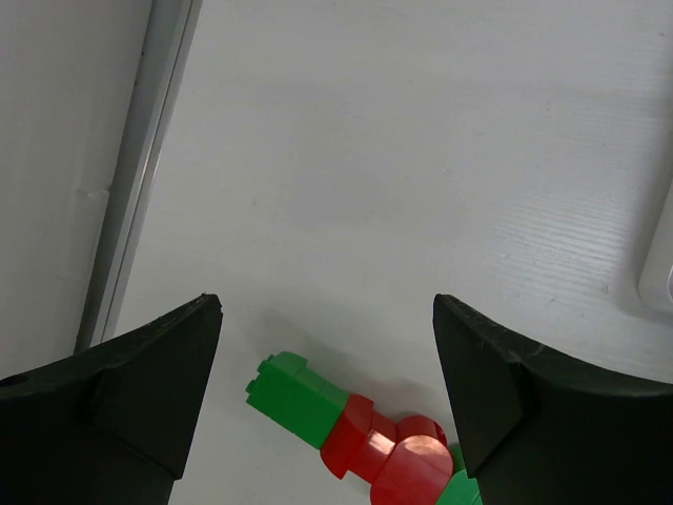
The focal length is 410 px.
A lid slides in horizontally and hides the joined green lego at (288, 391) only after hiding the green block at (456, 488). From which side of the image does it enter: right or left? right
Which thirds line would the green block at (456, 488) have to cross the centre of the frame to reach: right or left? left
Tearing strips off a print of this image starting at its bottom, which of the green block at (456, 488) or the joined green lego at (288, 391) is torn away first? the green block
